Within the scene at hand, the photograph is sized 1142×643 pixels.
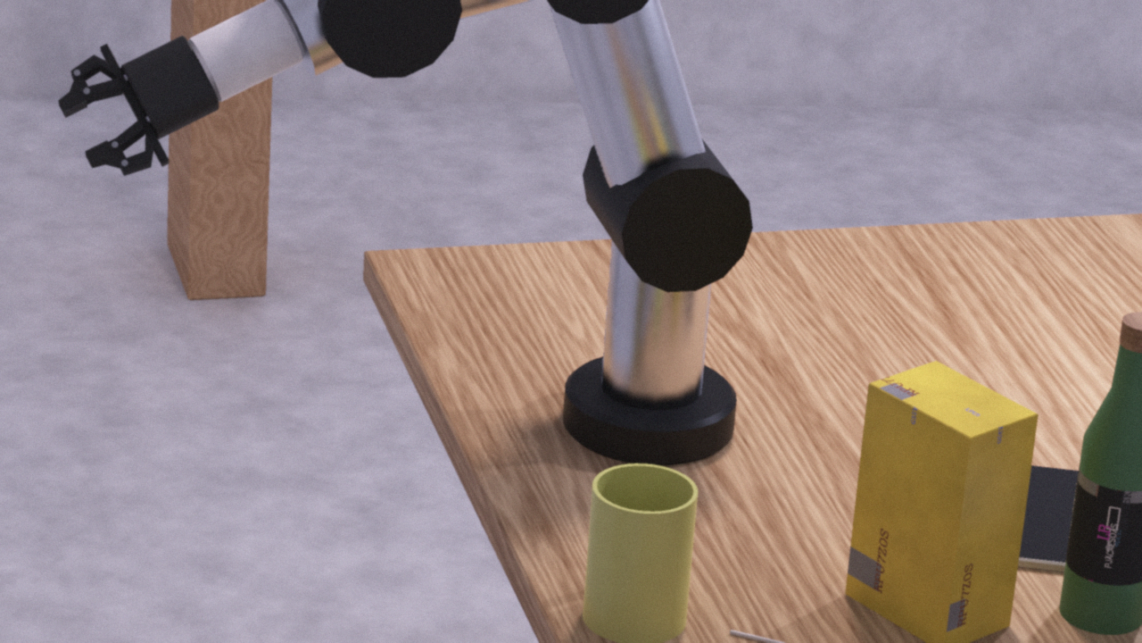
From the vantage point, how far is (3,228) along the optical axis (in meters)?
4.67

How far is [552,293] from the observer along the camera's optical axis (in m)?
2.96

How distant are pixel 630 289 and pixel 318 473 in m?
1.50

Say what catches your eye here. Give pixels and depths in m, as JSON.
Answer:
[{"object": "box", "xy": [940, 504], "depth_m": 2.423}]

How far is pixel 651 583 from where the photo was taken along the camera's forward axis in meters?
2.42

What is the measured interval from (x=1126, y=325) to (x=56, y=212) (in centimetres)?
255.2

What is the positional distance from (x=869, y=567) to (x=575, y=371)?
1.156 ft

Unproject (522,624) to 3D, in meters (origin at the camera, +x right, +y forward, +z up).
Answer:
(-0.053, 3.820, -0.328)

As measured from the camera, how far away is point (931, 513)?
7.979 feet

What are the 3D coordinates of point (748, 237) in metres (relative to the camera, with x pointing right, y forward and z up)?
(0.132, 2.628, 0.062)

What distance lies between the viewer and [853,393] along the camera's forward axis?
2.82 metres

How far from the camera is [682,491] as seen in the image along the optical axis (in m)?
2.45

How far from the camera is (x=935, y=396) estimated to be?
2439mm

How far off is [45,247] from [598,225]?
2.457 ft

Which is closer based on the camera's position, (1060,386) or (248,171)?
(1060,386)

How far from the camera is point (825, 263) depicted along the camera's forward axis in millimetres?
3046

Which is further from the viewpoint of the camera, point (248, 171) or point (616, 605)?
point (248, 171)
